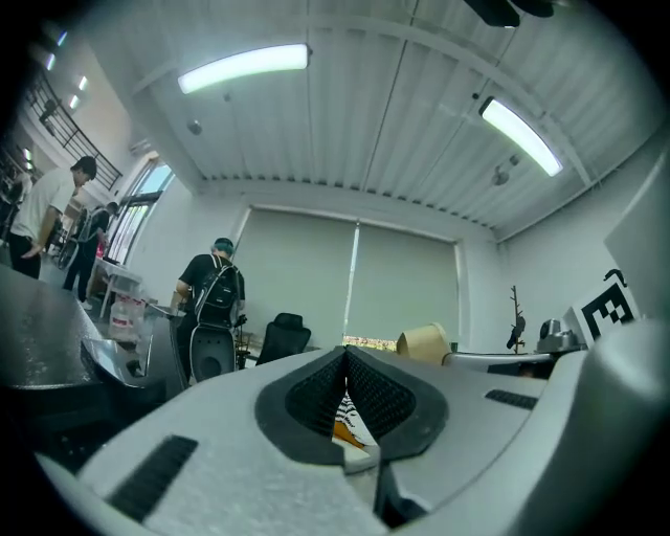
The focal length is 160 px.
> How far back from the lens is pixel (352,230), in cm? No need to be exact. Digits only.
230
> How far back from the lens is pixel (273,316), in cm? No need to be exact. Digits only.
188
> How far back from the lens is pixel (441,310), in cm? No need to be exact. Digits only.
206
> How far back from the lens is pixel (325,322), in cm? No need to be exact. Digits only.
192
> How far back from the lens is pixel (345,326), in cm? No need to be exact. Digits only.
193
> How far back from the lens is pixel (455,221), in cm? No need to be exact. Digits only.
228
